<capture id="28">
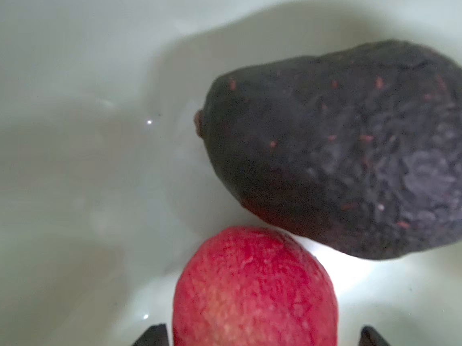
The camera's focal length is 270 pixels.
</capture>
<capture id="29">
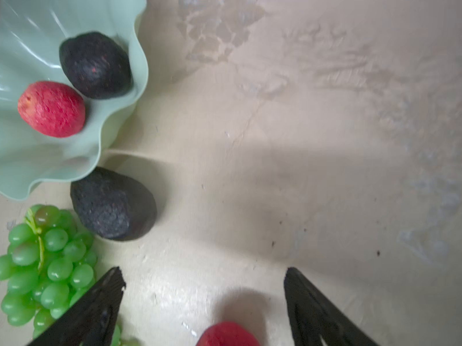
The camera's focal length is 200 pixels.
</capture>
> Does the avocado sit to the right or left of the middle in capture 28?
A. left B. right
B.
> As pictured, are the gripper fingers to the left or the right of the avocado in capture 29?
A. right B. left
A.
